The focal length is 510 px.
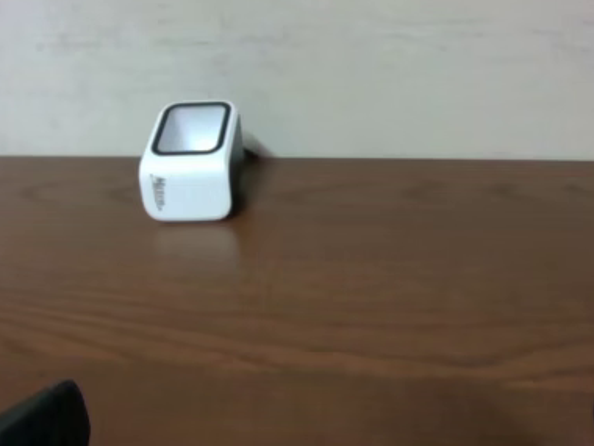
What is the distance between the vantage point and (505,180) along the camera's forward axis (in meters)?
0.531

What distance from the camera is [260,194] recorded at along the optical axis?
0.548 meters

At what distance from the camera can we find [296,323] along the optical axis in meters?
0.366

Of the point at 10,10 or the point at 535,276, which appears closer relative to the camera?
the point at 535,276

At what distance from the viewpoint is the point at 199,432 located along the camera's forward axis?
29.2 cm

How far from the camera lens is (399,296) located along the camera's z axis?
1.253 ft

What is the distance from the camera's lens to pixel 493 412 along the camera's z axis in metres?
0.283

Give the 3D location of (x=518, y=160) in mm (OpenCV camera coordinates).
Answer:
(255, -72, 570)

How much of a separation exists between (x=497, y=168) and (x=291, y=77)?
25.3 centimetres

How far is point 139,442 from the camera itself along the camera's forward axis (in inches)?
11.44

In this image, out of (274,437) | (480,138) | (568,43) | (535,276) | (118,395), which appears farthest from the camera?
(480,138)

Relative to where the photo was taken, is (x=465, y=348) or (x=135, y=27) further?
(x=135, y=27)

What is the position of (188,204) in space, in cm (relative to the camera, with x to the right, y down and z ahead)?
(-10.3, -1.8, 49.5)

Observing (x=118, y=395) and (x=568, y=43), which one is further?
(x=568, y=43)

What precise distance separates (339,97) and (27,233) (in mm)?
354

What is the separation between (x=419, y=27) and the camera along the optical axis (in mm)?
517

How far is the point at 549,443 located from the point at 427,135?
0.382 meters

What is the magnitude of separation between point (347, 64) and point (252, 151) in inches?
6.16

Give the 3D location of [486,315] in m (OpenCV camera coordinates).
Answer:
(0.136, 0.066, 0.354)

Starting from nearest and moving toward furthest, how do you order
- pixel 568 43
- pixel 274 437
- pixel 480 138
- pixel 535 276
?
pixel 274 437, pixel 535 276, pixel 568 43, pixel 480 138

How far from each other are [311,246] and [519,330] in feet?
0.618

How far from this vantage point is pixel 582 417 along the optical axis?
0.896ft

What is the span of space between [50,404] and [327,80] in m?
0.519
